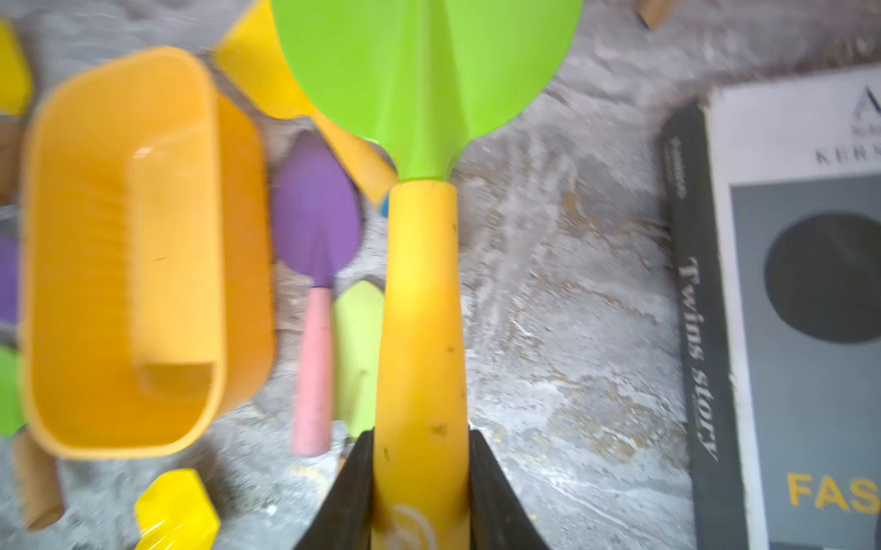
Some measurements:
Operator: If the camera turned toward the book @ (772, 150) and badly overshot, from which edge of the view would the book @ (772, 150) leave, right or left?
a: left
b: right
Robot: a
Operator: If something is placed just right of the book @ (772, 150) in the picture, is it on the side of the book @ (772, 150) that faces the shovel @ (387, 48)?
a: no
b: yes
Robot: a
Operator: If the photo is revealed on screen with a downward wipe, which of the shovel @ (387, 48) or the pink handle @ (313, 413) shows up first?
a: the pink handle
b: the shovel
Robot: b
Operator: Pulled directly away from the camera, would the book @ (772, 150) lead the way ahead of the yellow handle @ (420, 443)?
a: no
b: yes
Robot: b
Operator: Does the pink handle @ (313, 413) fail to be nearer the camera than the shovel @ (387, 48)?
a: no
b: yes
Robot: b
